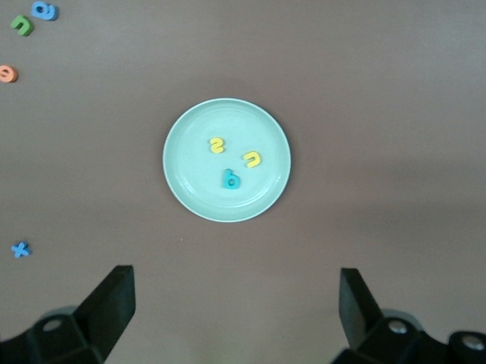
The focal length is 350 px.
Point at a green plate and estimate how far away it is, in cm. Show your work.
Pixel: (193, 193)
Edge pixels: (163, 160), (291, 160)
Size in the image = 291 - 163 = 128 px
Real size ≈ 20.0 cm
Distance = focal length * real size / size in the image = 350 * 20.0 / 128 = 54.7 cm
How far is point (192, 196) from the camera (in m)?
0.569
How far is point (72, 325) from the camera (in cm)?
10.8
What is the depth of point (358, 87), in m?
0.547
